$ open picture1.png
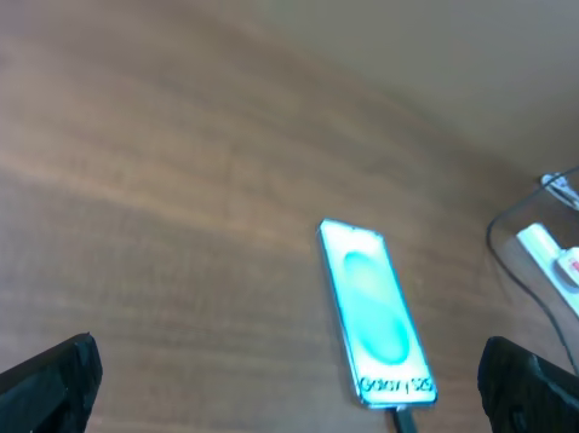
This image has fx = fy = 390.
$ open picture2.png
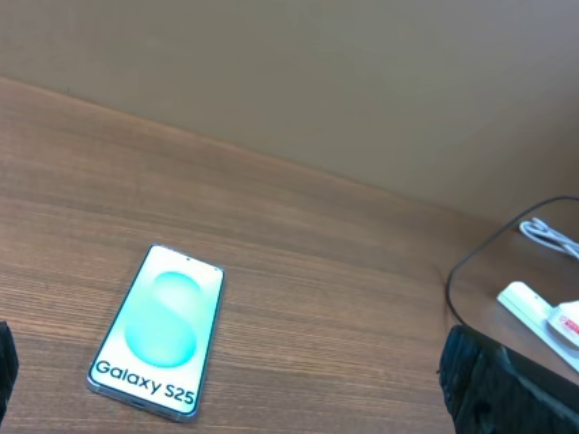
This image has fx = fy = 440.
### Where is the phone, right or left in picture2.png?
left

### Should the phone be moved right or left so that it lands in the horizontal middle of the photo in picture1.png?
left

